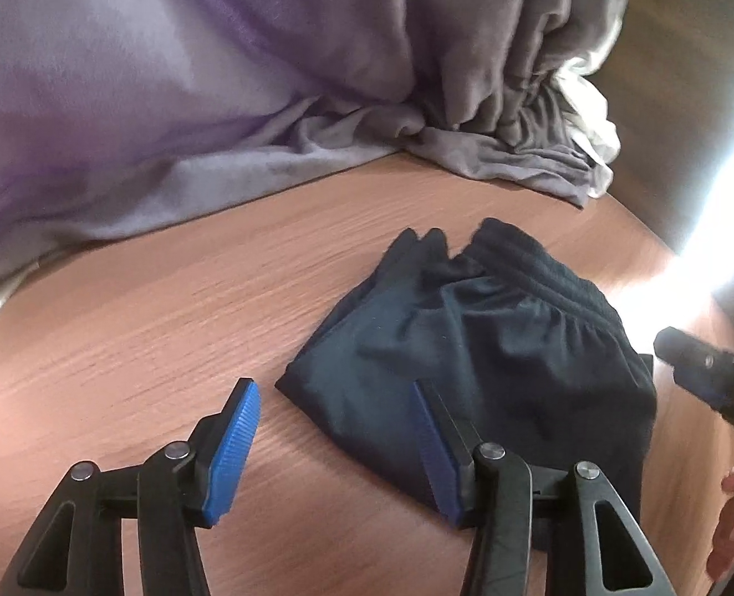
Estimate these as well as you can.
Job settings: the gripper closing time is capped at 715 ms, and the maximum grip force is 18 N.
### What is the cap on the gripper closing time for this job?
The gripper closing time is capped at 715 ms.

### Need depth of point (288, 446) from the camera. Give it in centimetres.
14.8 centimetres

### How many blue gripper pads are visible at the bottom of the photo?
Two blue pads

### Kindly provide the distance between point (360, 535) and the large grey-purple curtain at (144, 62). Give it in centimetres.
27.4 centimetres

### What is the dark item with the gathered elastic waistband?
It looks like a pair of dark shorts or pants.

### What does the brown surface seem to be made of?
It seems to be made of wood or a wood-look material.

